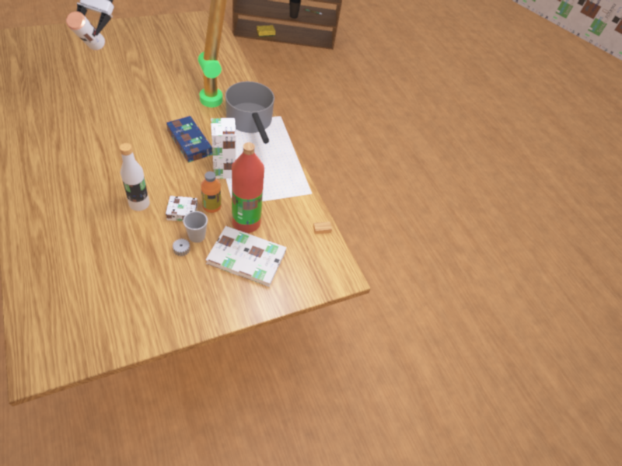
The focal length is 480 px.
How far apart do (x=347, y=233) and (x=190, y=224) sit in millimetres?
1086

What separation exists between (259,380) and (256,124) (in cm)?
96.5

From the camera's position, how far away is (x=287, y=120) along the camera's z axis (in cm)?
277.9

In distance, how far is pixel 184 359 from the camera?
186.3cm

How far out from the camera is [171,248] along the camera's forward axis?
1.374 metres

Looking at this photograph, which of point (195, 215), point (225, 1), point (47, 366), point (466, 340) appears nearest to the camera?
point (47, 366)

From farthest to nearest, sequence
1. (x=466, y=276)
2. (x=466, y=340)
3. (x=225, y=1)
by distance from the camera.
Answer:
(x=466, y=276)
(x=466, y=340)
(x=225, y=1)

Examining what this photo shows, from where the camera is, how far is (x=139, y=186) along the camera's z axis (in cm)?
136.5

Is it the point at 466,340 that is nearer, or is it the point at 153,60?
the point at 153,60

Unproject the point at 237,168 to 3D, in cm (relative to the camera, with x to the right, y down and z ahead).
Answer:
(-19.1, -16.7, 125.1)

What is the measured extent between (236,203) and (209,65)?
22.53 inches

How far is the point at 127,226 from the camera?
4.592 ft

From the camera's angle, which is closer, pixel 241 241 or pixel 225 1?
pixel 241 241

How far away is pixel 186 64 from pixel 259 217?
0.850 metres

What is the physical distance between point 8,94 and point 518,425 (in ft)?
7.346

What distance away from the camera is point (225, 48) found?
1990 mm

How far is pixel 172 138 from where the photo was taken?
1.630 meters

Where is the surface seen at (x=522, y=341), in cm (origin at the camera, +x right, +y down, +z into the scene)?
(92.7, 47.5, 210.2)

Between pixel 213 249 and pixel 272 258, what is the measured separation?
0.169 meters

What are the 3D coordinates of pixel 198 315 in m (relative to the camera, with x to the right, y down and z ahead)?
(-0.295, 0.217, 1.260)

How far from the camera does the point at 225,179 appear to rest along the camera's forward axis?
1.556 meters

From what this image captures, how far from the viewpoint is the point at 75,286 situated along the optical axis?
4.149 feet

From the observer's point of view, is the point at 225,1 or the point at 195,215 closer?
the point at 195,215
